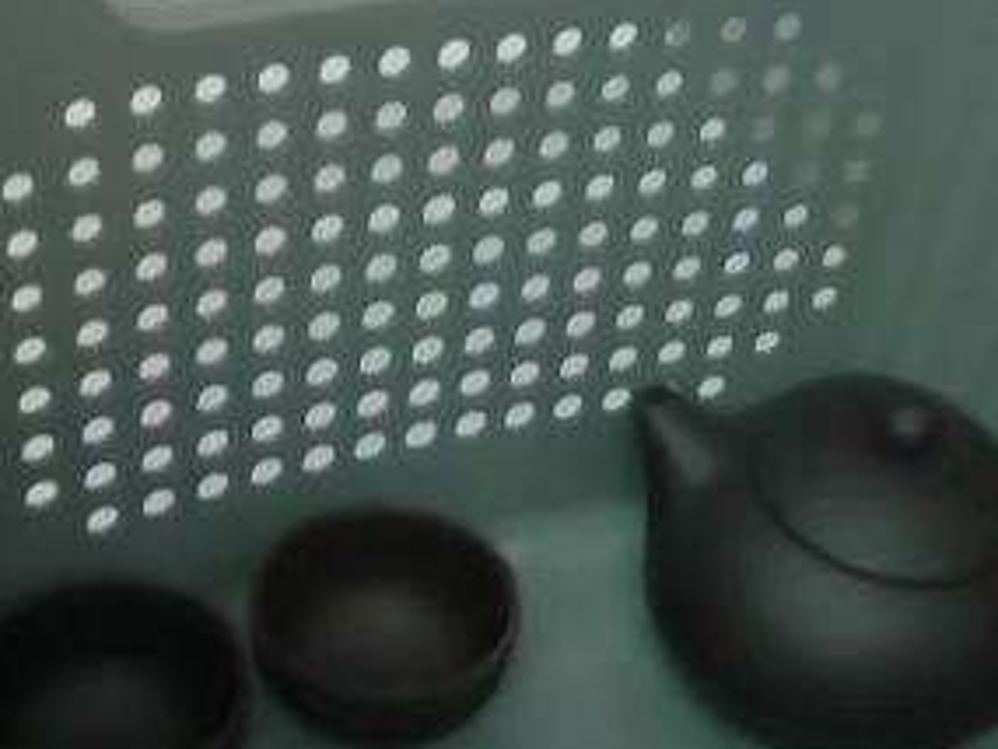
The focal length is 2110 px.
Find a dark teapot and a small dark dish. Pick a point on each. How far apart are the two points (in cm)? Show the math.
Dark teapot: at (863, 582), depth: about 37.7 cm
Small dark dish: at (386, 614), depth: about 38.9 cm
Offset in the image plane: about 8.7 cm
Depth offset = 38.9 - 37.7 = 1.2 cm
Total distance = sqrt(offset in the image plane^2 + depth offset^2) = sqrt(8.7^2 + 1.2^2) = 8.8 cm
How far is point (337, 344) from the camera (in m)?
0.374
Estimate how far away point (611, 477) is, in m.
0.428
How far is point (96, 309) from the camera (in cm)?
34.2
